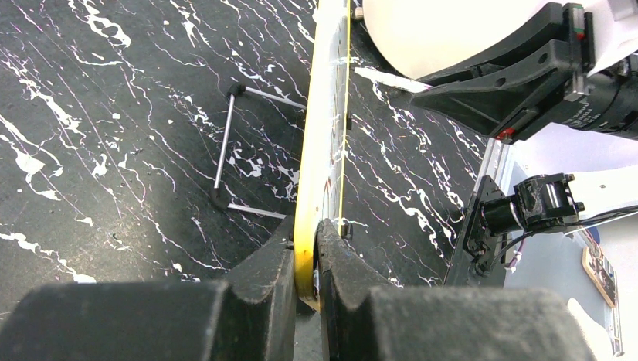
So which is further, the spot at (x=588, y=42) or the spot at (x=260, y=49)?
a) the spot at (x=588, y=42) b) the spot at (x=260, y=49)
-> b
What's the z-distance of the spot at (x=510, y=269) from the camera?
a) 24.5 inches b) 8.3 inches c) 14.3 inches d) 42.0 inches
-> a
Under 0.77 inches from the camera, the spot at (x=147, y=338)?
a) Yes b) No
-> b
